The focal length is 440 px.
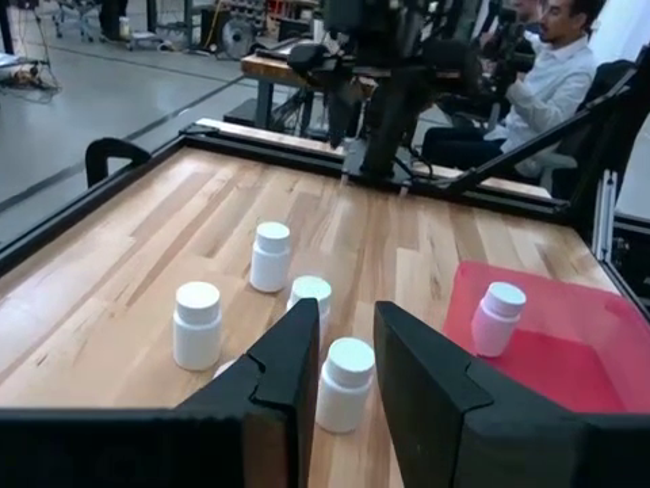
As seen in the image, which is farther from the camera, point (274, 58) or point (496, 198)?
point (274, 58)

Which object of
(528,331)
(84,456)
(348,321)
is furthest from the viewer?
(528,331)

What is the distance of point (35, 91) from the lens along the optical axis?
3.471 m

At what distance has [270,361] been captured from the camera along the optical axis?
73 millimetres

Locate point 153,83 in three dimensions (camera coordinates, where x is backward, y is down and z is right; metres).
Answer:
(-4.167, -1.546, -1.651)

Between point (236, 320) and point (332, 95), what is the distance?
247 millimetres

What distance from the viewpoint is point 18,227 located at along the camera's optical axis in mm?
1901

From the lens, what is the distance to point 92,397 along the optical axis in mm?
338

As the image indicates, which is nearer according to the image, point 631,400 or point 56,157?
point 631,400

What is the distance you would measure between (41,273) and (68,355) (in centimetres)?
13.2

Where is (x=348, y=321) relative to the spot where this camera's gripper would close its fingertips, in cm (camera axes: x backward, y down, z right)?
(-35.9, 6.3, 1.8)

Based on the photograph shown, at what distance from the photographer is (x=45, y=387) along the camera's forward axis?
1.110 ft

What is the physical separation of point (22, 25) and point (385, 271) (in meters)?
5.236

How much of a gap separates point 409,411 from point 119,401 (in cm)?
32.5

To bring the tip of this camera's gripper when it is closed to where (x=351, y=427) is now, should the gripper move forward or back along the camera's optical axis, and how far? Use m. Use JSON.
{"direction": "forward", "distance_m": 0.239}

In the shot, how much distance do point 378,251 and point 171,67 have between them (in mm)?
5031

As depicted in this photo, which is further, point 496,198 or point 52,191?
point 52,191

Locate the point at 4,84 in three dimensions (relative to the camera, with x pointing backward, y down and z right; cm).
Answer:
(-338.5, -126.7, -254.8)

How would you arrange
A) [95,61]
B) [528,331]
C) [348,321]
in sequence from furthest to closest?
[95,61], [528,331], [348,321]

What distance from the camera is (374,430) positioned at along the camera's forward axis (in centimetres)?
35.8

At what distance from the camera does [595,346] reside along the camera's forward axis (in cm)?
49.4

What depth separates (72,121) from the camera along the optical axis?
304.2 centimetres

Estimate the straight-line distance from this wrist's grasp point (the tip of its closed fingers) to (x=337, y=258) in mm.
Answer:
467

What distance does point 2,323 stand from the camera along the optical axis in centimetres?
38.5

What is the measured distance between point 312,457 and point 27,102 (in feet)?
12.728

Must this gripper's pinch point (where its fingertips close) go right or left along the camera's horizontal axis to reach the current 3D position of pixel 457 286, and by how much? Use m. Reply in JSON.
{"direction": "right", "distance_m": 0.134}

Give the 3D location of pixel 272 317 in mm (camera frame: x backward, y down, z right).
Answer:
(-455, 77, -55)
